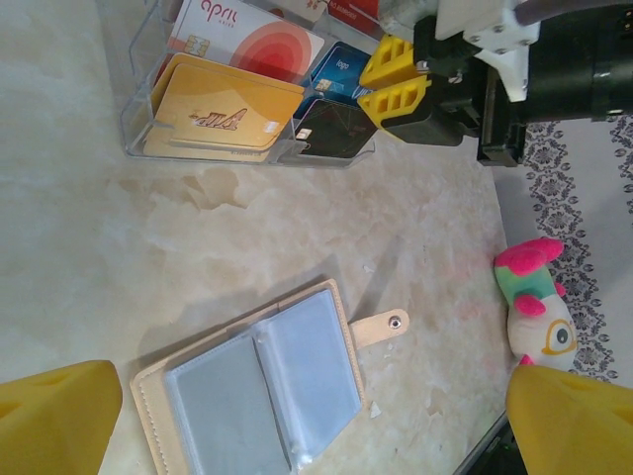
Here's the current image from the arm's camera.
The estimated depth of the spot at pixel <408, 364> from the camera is 36 centimeters.
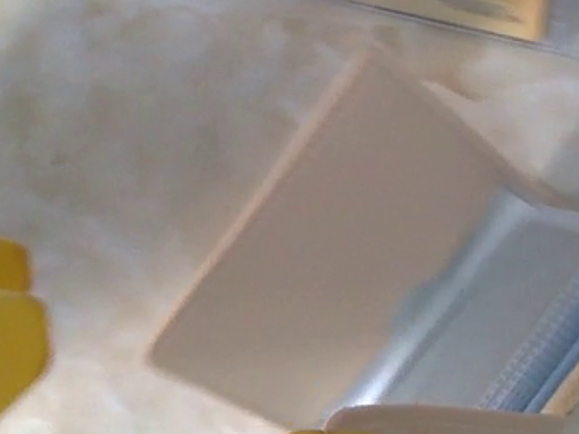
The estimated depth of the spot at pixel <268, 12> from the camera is 25 centimeters.
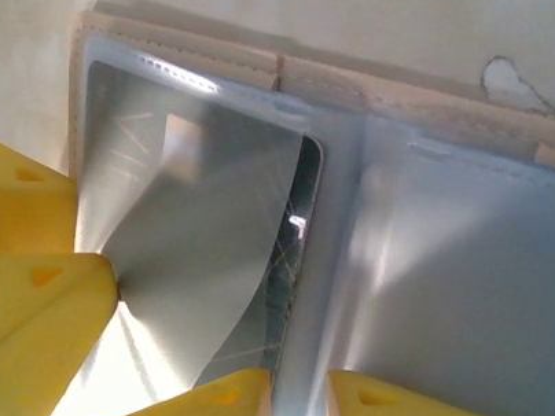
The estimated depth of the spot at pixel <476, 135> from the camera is 8 centimeters.
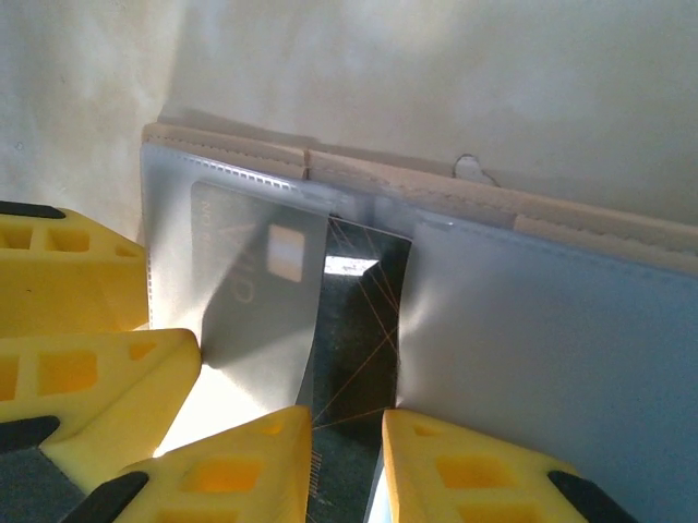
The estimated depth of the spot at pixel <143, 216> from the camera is 12 centimeters.
